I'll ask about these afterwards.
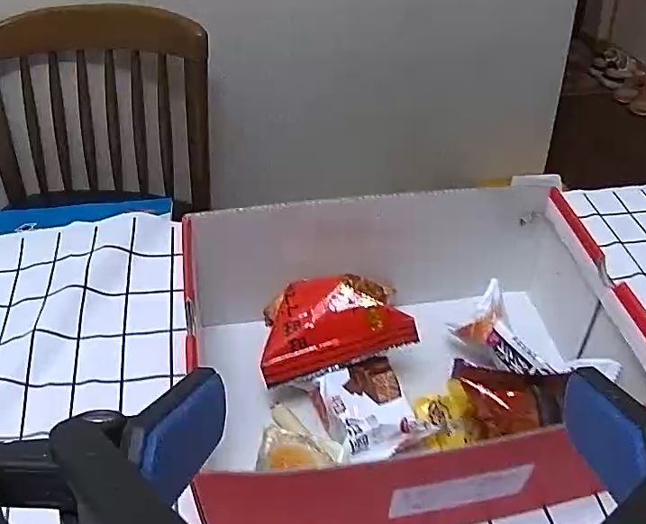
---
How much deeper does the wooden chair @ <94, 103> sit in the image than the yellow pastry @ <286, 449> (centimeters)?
Around 75.1 cm, I think.

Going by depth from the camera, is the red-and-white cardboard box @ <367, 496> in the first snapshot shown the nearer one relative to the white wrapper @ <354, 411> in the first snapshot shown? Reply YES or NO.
YES

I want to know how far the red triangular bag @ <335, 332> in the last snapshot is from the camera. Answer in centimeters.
Maybe 43.5 cm.

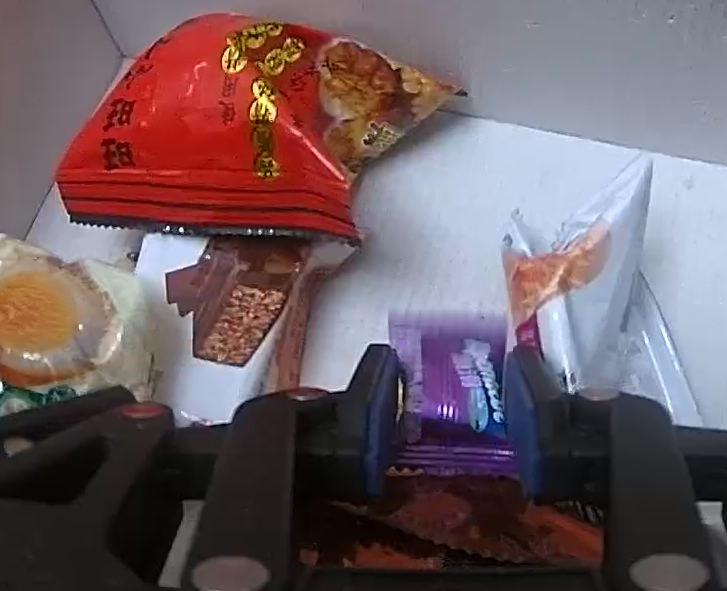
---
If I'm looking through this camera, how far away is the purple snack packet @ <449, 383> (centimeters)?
Depth: 13.8 cm.

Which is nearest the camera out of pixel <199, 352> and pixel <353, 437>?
Pretty sure it's pixel <353, 437>.

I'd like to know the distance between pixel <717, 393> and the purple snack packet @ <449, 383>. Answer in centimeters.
I'd say 10.8 cm.

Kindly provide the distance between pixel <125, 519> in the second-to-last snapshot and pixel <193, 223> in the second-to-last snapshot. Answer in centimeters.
It's about 38.5 cm.

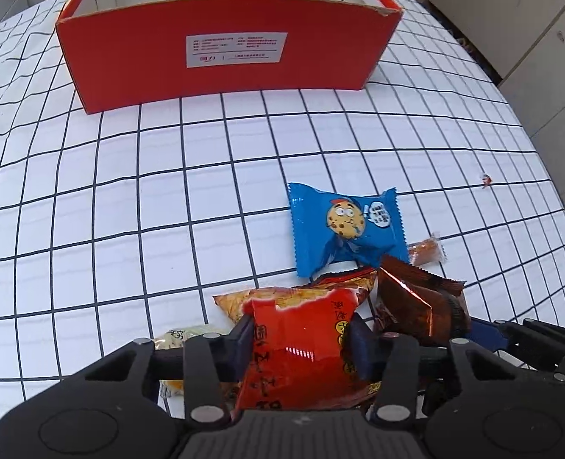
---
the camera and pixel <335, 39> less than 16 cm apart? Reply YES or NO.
NO

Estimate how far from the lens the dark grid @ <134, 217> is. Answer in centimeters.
Somewhere near 21.0 cm.

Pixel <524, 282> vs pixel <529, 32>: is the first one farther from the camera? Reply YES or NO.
NO

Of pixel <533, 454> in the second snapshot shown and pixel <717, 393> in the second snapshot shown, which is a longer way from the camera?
Probably pixel <717, 393> in the second snapshot shown.

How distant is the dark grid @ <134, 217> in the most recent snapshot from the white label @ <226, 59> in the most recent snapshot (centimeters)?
About 14.3 cm.

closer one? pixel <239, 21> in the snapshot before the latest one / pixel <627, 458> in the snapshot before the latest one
That's pixel <627, 458> in the snapshot before the latest one.

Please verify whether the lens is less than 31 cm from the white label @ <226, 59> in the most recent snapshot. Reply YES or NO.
YES

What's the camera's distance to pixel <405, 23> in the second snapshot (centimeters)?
About 22.0 cm.

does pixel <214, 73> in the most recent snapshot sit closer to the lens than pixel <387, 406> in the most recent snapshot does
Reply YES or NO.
NO

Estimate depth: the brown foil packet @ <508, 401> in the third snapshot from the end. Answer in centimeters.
It's about 37.2 cm away.

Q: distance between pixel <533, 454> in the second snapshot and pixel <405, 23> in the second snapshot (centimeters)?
Close to 16.4 cm.

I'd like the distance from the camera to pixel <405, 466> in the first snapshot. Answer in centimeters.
Estimated at 30.8 cm.

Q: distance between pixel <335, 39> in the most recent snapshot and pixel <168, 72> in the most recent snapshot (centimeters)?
I get 14.0 cm.

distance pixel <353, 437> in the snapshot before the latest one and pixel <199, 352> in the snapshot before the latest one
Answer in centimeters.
approx 11.2 cm

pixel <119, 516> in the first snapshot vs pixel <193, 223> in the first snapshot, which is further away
Probably pixel <193, 223> in the first snapshot.

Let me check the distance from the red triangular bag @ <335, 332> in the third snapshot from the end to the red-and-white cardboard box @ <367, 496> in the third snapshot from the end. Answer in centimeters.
Around 13.3 cm, point to point.

